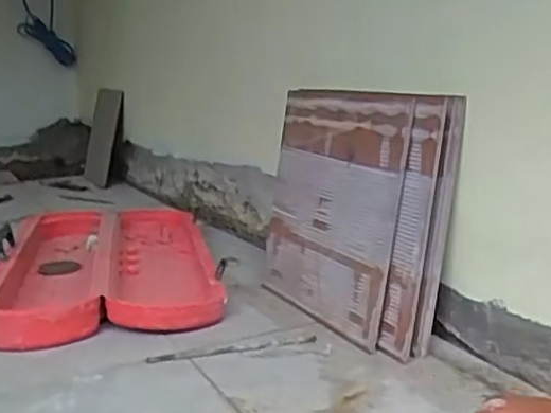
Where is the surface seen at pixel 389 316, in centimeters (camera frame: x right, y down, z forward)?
(17.5, 16.8, 108.1)

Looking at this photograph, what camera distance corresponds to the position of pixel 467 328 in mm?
1080

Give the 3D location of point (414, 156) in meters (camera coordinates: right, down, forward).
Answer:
(0.206, -0.074, 1.041)

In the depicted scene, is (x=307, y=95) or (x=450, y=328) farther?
(x=307, y=95)

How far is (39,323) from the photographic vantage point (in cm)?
116.0

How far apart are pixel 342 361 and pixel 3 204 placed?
1.81 metres

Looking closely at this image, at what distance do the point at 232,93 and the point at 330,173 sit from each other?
0.59 meters

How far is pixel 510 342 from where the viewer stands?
995mm

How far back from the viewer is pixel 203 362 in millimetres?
1098

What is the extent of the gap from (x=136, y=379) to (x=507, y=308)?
1.779 feet

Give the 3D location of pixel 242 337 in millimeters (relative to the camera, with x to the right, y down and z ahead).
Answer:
(-56, 218, 1182)

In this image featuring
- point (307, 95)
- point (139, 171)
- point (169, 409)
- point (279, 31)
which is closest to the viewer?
point (169, 409)

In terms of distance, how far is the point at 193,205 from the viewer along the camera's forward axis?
2.11 m

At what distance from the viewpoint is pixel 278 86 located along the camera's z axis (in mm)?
1568

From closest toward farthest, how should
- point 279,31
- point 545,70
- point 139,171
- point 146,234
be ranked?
point 545,70 < point 279,31 < point 146,234 < point 139,171

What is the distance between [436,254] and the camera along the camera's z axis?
41.65 inches

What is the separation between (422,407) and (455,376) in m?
0.10

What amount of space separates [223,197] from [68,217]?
0.41m

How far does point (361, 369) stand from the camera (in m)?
1.04

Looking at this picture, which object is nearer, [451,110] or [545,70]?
[545,70]

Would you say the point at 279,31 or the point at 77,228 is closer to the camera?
the point at 279,31

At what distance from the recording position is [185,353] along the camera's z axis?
1134 mm

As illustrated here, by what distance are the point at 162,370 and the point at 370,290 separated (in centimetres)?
34.0
